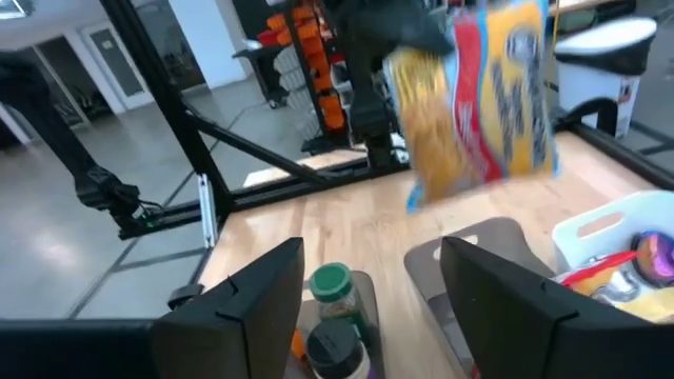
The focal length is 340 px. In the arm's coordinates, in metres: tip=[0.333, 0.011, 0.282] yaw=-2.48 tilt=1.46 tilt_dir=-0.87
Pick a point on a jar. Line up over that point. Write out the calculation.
Jar: at (333, 288)
Where the gripper would land: below the picture
Offset right in the picture ≈ -0.066 m
Offset up in the picture ≈ 0.166 m
Picture right, in the arm's axes = (cos(yaw), sin(yaw)) = (cos(-2.48), sin(-2.48)) = (-0.789, -0.614)
Picture up, in the arm's axes = (-sin(yaw), cos(yaw)) = (0.614, -0.789)
Move = offset right * picture right + offset up * picture up = -0.066 * (-0.789, -0.614) + 0.166 * (0.614, -0.789) = (0.154, -0.090) m
Target = tip + move = (0.333, 0.011) + (0.154, -0.090) = (0.487, -0.079) m
Distance to move = sqrt(0.154^2 + (-0.090)^2) = 0.178 m
Already lined up (within 0.02 m)? 0.178 >= 0.02, so no
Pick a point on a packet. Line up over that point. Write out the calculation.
Packet: at (469, 95)
Where the gripper would land: below the picture
Offset right in the picture ≈ 0.078 m
Offset up in the picture ≈ 0.141 m
Picture right, in the arm's axes = (cos(yaw), sin(yaw)) = (cos(-2.48), sin(-2.48)) = (-0.789, -0.614)
Picture up, in the arm's axes = (-sin(yaw), cos(yaw)) = (0.614, -0.789)
Move = offset right * picture right + offset up * picture up = 0.078 * (-0.789, -0.614) + 0.141 * (0.614, -0.789) = (0.025, -0.159) m
Target = tip + move = (0.333, 0.011) + (0.025, -0.159) = (0.358, -0.148) m
Distance to move = sqrt(0.025^2 + (-0.159)^2) = 0.161 m
Already lined up (within 0.02 m)? 0.161 >= 0.02, so no
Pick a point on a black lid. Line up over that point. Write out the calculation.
Black lid: at (333, 342)
Where the gripper would land: below the picture
Offset right in the picture ≈ -0.065 m
Offset up in the picture ≈ 0.105 m
Picture right, in the arm's axes = (cos(yaw), sin(yaw)) = (cos(-2.48), sin(-2.48)) = (-0.789, -0.614)
Picture up, in the arm's axes = (-sin(yaw), cos(yaw)) = (0.614, -0.789)
Move = offset right * picture right + offset up * picture up = -0.065 * (-0.789, -0.614) + 0.105 * (0.614, -0.789) = (0.116, -0.043) m
Target = tip + move = (0.333, 0.011) + (0.116, -0.043) = (0.449, -0.032) m
Distance to move = sqrt(0.116^2 + (-0.043)^2) = 0.124 m
Already lined up (within 0.02 m)? 0.124 >= 0.02, so no
